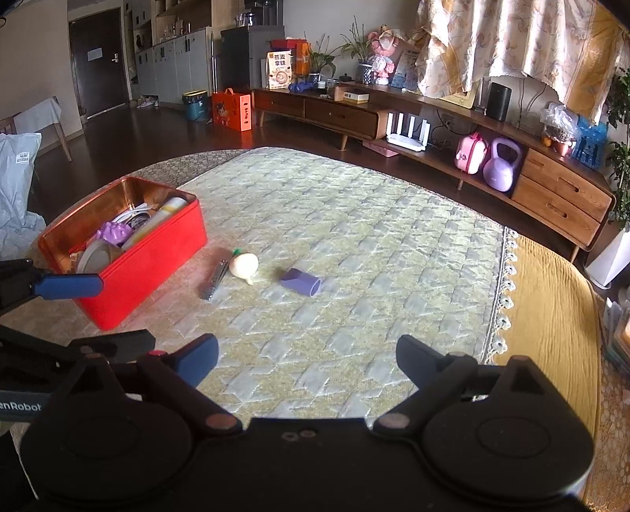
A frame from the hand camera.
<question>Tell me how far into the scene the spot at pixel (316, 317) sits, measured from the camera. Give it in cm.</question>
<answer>The spot at pixel (316, 317) sits about 28.0 centimetres away.</answer>
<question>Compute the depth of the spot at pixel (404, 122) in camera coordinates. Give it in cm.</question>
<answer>I'd say 155.2 centimetres.</answer>
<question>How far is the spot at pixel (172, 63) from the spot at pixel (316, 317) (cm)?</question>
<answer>Straight line: 381.1 centimetres.</answer>
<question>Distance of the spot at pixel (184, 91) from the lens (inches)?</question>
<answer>Roughly 107.2 inches.</answer>
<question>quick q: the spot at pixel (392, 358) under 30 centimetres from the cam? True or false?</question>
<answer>True.</answer>
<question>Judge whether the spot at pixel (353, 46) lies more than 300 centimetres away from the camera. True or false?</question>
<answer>False.</answer>
